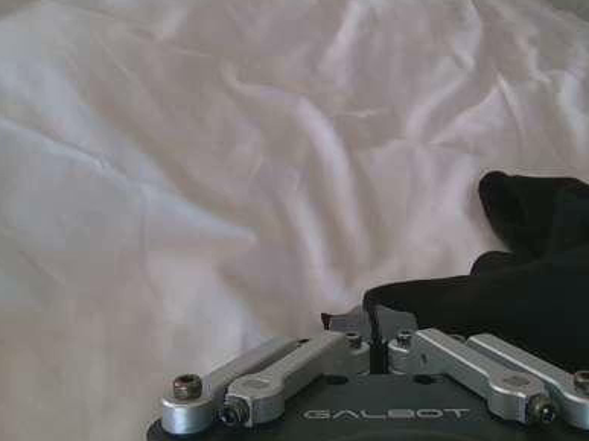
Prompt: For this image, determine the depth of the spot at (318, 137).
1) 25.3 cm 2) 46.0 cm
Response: 2) 46.0 cm

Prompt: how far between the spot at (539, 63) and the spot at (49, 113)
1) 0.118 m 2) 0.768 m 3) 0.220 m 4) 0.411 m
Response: 2) 0.768 m

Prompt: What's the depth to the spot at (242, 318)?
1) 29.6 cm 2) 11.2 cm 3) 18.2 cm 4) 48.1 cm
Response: 1) 29.6 cm

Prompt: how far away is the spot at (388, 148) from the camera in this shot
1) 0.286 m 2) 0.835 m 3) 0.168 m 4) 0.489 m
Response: 4) 0.489 m

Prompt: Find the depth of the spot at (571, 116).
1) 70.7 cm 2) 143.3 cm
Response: 1) 70.7 cm

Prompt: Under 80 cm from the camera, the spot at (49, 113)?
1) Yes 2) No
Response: 1) Yes

